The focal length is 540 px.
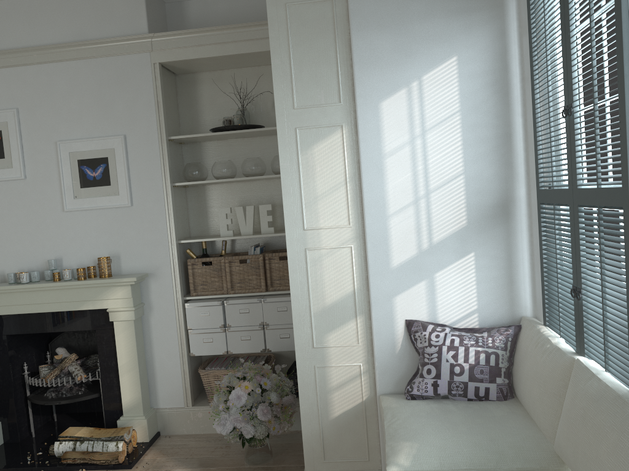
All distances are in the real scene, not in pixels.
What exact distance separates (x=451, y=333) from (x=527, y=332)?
337 millimetres

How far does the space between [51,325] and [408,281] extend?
103 inches

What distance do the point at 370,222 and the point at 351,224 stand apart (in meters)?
0.10

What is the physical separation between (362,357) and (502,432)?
0.83 metres

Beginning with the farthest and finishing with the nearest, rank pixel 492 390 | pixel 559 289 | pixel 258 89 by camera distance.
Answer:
pixel 258 89 → pixel 492 390 → pixel 559 289

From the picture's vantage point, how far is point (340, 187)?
107 inches

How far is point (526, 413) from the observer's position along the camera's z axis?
2.28 m

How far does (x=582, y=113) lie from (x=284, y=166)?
1352 mm

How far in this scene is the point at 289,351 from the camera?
419 cm

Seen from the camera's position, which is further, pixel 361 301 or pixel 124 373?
pixel 124 373

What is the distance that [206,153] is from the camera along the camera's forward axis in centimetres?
414

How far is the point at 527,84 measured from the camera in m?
2.53

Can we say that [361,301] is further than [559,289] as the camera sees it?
Yes

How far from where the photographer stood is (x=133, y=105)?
378 centimetres

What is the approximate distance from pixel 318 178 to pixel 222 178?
52.6 inches

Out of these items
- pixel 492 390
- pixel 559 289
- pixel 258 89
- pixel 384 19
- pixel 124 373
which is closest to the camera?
pixel 559 289

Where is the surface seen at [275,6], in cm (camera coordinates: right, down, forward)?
(-19, -113, 268)

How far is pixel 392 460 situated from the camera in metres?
2.03

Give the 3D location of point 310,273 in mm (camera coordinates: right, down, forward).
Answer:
(-20, 192, 2768)

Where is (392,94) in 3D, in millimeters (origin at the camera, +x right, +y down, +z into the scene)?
(378, -683, 2627)

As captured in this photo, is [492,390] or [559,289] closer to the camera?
[559,289]

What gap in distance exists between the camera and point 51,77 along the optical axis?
382 cm

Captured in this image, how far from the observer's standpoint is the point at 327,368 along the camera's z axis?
9.18 ft
